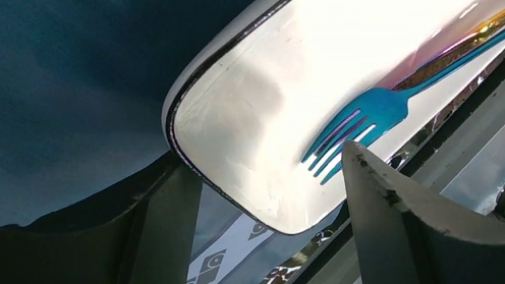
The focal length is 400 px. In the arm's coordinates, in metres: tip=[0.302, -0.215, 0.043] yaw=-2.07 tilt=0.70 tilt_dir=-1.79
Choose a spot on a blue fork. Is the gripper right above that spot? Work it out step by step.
Blue fork: pixel (358, 115)
Going straight down, the gripper lands at: (252, 128)
Error right in the image: about 0.062 m
Error up in the image: about -0.023 m (measured in the arm's xy plane; from this camera angle, the point appears above the landing spot)
Image right, in the arm's axes = (cos(yaw), sin(yaw)) = (cos(-2.07), sin(-2.07)) = (-0.479, -0.878)
Image up, in the arm's axes = (-sin(yaw), cos(yaw)) = (0.878, -0.479)
Move = error right * image right + error up * image up = 0.062 * (-0.479, -0.878) + (-0.023) * (0.878, -0.479) = (-0.050, -0.043) m
New position = tip + move = (0.302, -0.215) + (-0.050, -0.043) = (0.252, -0.258) m
Length of the move = sqrt((-0.050)^2 + (-0.043)^2) = 0.066 m
Lined up (within 0.02 m)? 0.066 >= 0.02, so no
